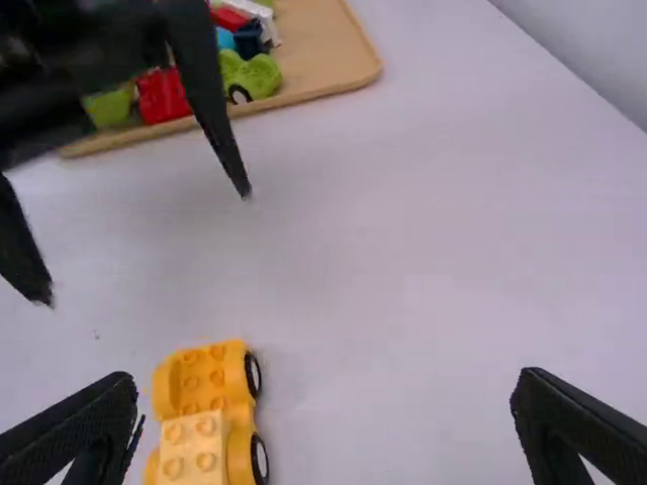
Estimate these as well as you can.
the green car at pixel 253,80 in-plane gripper correction (metres): left: 0.078 and up: 0.049
